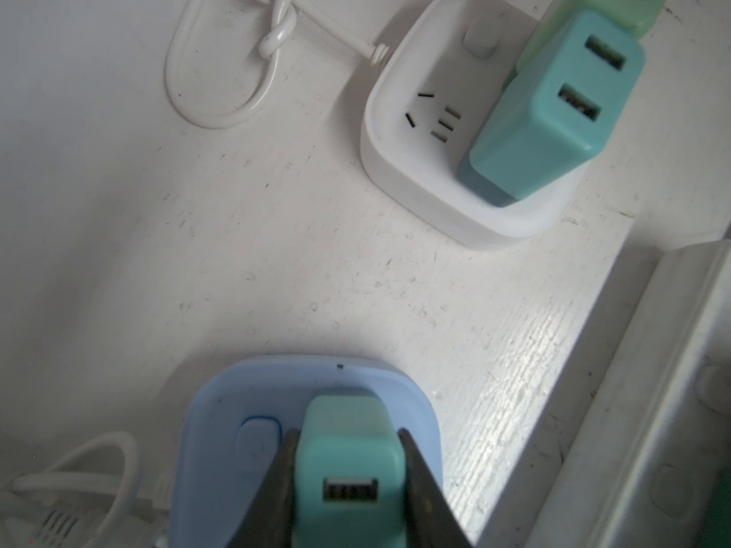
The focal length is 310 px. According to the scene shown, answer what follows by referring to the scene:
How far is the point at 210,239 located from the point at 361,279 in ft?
0.253

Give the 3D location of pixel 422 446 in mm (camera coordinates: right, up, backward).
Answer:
(21, -62, -121)

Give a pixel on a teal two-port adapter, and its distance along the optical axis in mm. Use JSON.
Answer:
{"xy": [551, 119], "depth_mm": 89}

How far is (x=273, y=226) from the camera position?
15.2 cm

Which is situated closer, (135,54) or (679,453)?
(679,453)

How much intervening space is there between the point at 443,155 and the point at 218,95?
0.121 meters

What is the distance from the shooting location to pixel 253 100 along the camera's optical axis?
0.506 feet

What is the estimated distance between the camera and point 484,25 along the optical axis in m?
0.142

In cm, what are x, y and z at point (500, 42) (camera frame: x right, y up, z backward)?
(6.2, 10.0, -14.4)

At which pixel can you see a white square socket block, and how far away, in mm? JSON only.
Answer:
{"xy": [413, 181], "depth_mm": 134}

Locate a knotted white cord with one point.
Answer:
(278, 39)

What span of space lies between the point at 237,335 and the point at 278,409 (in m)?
0.046

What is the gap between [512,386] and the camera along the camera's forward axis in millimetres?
155

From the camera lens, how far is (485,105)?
13.9 cm

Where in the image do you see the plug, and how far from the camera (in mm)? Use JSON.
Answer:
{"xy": [346, 455], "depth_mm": 72}

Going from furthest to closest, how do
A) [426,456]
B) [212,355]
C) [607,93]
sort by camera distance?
1. [212,355]
2. [426,456]
3. [607,93]

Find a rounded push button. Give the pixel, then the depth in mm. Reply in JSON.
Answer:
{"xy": [258, 436], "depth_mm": 113}

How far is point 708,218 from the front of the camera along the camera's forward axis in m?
0.177

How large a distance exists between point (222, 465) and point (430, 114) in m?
0.156

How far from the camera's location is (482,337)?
157mm

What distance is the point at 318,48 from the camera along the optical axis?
166mm

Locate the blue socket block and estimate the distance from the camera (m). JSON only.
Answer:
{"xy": [214, 427], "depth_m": 0.112}

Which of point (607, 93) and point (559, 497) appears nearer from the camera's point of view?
point (607, 93)
